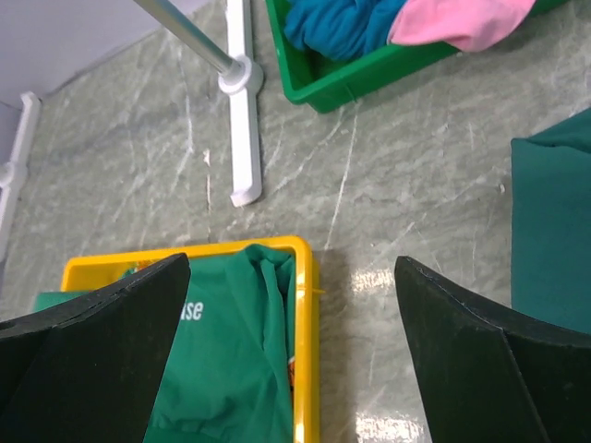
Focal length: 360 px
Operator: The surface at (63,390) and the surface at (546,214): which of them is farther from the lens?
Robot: The surface at (546,214).
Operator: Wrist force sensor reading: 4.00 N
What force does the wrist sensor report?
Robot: The wrist sensor reports a force of 4.00 N.
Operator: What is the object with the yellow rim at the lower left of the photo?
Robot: It is an open bin with green fabric inside.
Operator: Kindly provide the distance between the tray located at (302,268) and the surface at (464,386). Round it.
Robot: Around 10 in.
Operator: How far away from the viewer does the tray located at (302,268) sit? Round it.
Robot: Around 13 in.
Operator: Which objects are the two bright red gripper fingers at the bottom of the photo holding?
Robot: The fingers are black, and they hold nothing.
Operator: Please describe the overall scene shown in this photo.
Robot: The photo looks down at a grey, marbled surface on which there are two open bins, one yellow and one green, both containing fabric. A dark green fabric item lies at the right, and white stand-like legs are visible at the upper left. Two black gripper fingers extend into view from the bottom of the photo.
